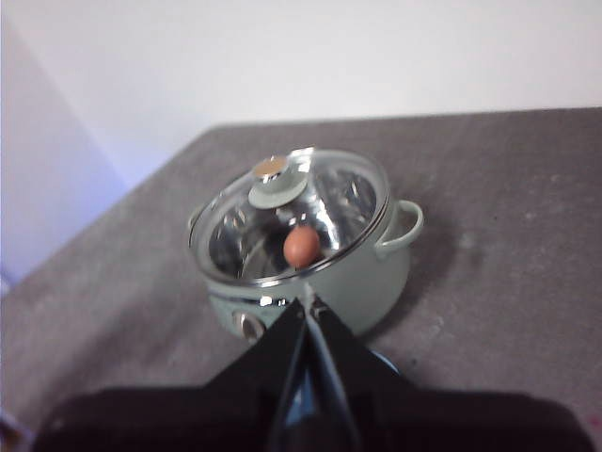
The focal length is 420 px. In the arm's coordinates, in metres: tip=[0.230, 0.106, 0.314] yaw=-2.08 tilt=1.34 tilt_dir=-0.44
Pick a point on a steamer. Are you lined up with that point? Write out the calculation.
Steamer: at (357, 273)
Spot straight below the gripper: below the image
Error right in the image ≈ 0.002 m
Error up in the image ≈ 0.220 m
Image right, in the arm's axes = (cos(yaw), sin(yaw)) = (cos(-2.08), sin(-2.08)) = (-0.487, -0.873)
Image up, in the arm's axes = (-sin(yaw), cos(yaw)) = (0.873, -0.487)
Move = error right × image right + error up × image up = 0.002 × (-0.487, -0.873) + 0.220 × (0.873, -0.487) = (0.191, -0.109) m
Target = tip + move = (0.230, 0.106) + (0.191, -0.109) = (0.421, -0.003) m
Distance to move = √(0.191² + (-0.109)²) = 0.220 m
Lined up (within 0.02 m)? 0.220 ≥ 0.02, so no
